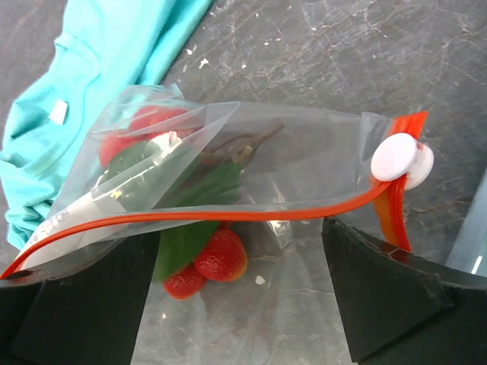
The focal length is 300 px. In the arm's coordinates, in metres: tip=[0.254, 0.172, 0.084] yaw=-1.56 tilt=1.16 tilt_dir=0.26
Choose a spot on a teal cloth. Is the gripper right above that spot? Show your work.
Teal cloth: pixel (114, 45)
Spot straight below the gripper: (291, 225)
Offset right in the picture ≈ -0.179 m
Offset up in the picture ≈ 0.194 m
Picture right, in the arm's axes = (cos(yaw), sin(yaw)) = (cos(-1.56), sin(-1.56)) = (0.011, -1.000)
Picture up, in the arm's axes = (-sin(yaw), cos(yaw)) = (1.000, 0.011)
Move = offset right * picture right + offset up * picture up = -0.179 * (0.011, -1.000) + 0.194 * (1.000, 0.011) = (0.192, 0.181) m
New position = tip + move = (0.254, 0.172) + (0.192, 0.181) = (0.446, 0.353) m
Distance to move = sqrt(0.192^2 + 0.181^2) = 0.264 m
Lined up (within 0.02 m)? 0.264 >= 0.02, so no
